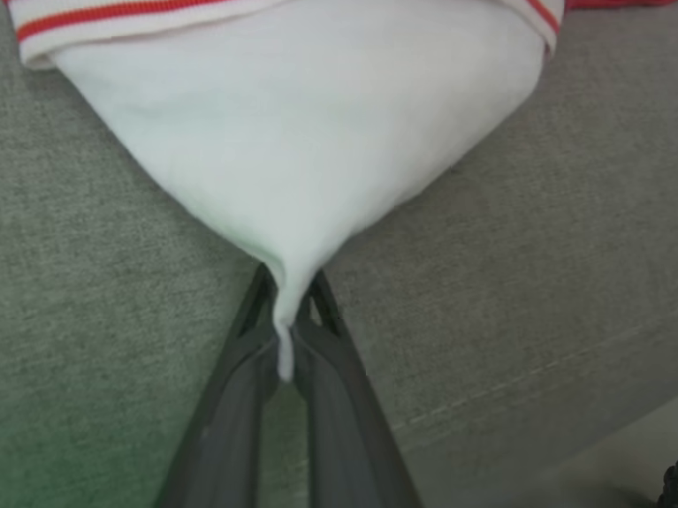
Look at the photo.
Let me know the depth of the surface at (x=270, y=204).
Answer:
About 8.6cm from the camera.
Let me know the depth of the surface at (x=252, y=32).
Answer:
About 9.4cm from the camera.
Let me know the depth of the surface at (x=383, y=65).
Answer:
About 9.6cm from the camera.
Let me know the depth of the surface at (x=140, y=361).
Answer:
About 8.1cm from the camera.
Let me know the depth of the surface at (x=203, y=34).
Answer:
About 9.2cm from the camera.
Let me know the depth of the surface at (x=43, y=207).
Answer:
About 8.1cm from the camera.
